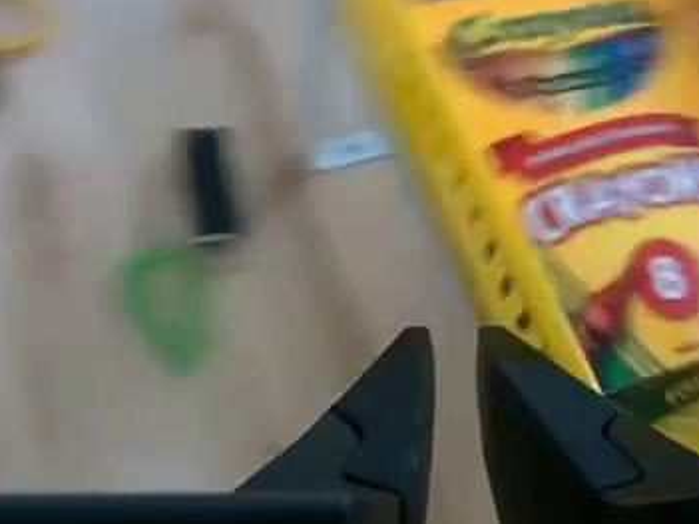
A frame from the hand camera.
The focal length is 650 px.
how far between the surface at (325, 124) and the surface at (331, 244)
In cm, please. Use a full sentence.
The surface at (331, 244) lies at a distance from the surface at (325, 124) of about 6.4 cm.
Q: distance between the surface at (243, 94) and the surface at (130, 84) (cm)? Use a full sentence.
The surface at (243, 94) and the surface at (130, 84) are 5.3 cm apart.
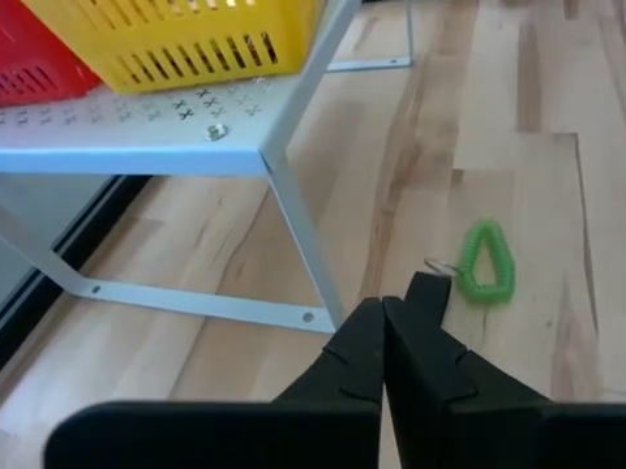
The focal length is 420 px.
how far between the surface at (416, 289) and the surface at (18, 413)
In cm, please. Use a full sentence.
The surface at (18, 413) lies at a distance from the surface at (416, 289) of about 25.4 cm.
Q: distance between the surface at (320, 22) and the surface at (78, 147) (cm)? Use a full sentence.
The surface at (320, 22) and the surface at (78, 147) are 12.2 cm apart.
